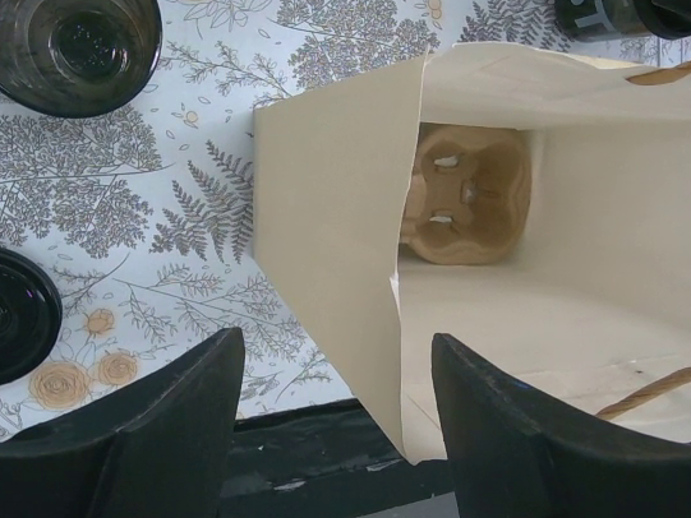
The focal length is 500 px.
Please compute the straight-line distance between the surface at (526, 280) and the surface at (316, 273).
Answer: 221 mm
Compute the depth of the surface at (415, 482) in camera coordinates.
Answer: 495 mm
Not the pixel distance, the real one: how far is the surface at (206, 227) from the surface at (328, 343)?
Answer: 198 mm
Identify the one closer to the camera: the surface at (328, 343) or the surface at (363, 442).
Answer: the surface at (328, 343)
